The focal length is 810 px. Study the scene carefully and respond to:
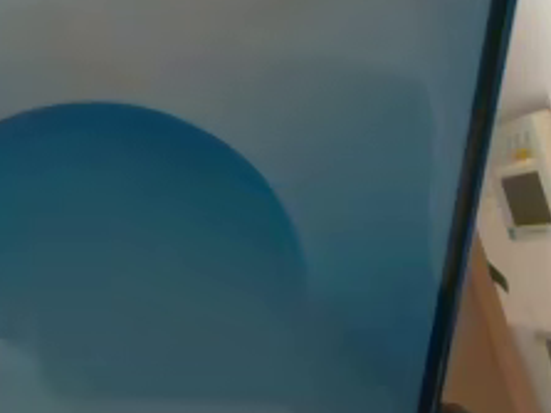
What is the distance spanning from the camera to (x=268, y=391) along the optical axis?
91 millimetres

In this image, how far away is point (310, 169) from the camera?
8.2 centimetres

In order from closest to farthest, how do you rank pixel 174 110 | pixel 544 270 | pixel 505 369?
1. pixel 174 110
2. pixel 544 270
3. pixel 505 369

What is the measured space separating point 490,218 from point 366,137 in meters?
0.925

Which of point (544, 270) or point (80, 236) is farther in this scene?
point (544, 270)

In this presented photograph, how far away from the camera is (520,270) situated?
0.970 meters

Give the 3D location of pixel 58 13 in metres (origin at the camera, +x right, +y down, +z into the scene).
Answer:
(-0.020, -0.018, 0.071)

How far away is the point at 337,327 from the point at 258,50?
31 mm

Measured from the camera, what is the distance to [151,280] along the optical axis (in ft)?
0.274

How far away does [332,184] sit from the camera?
0.083 meters

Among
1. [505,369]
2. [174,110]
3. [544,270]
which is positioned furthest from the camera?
[505,369]

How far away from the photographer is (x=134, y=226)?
0.266ft

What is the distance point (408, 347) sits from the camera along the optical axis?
3.59 inches

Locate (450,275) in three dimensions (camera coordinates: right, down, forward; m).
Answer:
(0.017, 0.007, 0.089)

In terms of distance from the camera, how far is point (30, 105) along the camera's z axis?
0.243 feet

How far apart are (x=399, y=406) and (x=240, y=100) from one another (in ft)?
0.130

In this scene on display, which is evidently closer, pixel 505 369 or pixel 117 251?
pixel 117 251

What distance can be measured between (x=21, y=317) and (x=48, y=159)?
0.059ft

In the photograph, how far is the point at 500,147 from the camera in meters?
0.896

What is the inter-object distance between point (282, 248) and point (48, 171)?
0.99 inches

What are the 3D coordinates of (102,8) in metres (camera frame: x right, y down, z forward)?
(-0.016, -0.018, 0.072)

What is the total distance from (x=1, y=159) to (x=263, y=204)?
2.7 cm
